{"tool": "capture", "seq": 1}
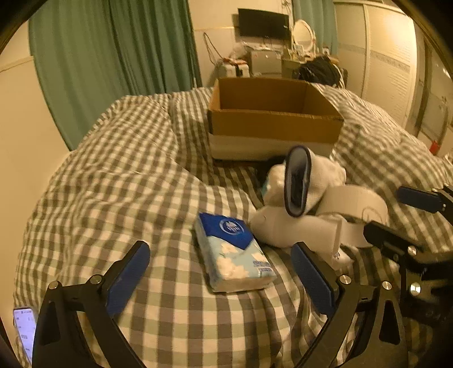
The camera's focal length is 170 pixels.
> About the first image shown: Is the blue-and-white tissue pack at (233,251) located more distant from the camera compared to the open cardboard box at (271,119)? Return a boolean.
false
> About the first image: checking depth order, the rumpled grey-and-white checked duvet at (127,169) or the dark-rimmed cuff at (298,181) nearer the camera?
dark-rimmed cuff
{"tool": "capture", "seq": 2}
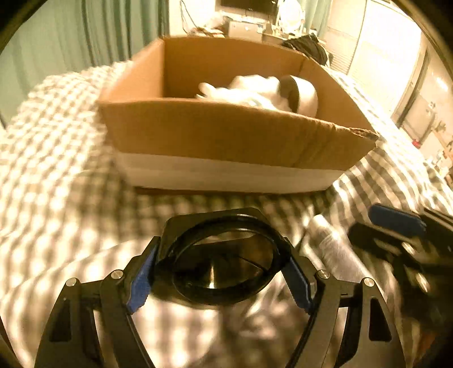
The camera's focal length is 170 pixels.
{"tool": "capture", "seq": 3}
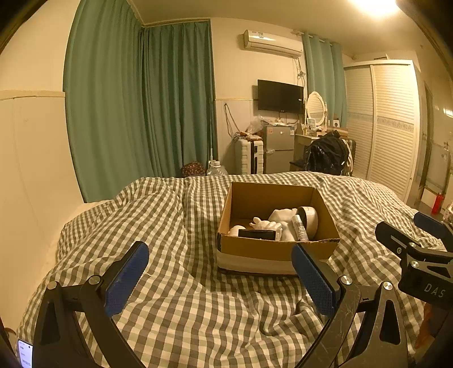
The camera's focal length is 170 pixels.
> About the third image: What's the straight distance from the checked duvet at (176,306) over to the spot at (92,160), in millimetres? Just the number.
1004
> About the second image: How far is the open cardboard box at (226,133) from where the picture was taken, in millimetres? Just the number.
92
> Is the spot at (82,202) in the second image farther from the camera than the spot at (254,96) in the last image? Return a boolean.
false
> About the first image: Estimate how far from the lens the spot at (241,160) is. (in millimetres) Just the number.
283
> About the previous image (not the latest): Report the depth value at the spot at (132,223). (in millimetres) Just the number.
138
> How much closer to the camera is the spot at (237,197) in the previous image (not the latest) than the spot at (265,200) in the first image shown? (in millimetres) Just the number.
44
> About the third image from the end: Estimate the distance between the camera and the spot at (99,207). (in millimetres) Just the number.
141
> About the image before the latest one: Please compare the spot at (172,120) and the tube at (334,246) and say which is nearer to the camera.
spot at (172,120)
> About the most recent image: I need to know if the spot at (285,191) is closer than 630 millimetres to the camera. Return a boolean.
true
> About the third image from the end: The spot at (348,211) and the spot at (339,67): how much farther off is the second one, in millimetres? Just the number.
1406
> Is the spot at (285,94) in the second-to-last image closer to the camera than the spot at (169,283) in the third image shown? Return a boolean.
true
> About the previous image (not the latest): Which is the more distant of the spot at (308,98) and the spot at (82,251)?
spot at (308,98)
